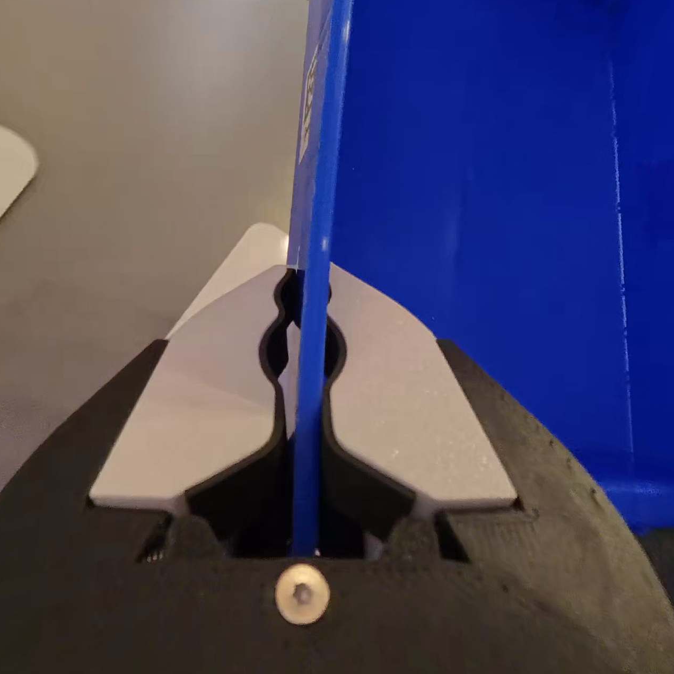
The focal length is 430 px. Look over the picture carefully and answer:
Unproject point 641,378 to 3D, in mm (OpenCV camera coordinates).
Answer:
(148, 18, 228)

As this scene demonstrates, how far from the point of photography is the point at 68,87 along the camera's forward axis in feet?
1.00

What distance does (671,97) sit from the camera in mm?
222

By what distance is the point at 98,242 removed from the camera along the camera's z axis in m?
0.27

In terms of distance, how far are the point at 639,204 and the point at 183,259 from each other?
27.6 centimetres

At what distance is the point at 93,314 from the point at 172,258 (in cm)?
6.8

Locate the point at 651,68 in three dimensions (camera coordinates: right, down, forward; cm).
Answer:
(16.5, -14.4, 22.9)

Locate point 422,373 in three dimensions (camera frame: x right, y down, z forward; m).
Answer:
(0.016, 0.006, 0.088)

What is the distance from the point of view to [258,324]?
0.318 feet

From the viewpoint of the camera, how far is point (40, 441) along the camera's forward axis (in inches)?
8.25

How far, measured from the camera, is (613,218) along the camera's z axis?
0.779 ft

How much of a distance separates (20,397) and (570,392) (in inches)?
10.91

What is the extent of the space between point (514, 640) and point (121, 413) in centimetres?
6.5

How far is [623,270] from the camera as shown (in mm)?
236

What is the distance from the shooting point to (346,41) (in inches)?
3.58

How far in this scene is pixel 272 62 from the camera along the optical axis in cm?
46.7

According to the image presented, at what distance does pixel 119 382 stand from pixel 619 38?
315 mm

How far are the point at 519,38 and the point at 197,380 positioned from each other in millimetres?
256
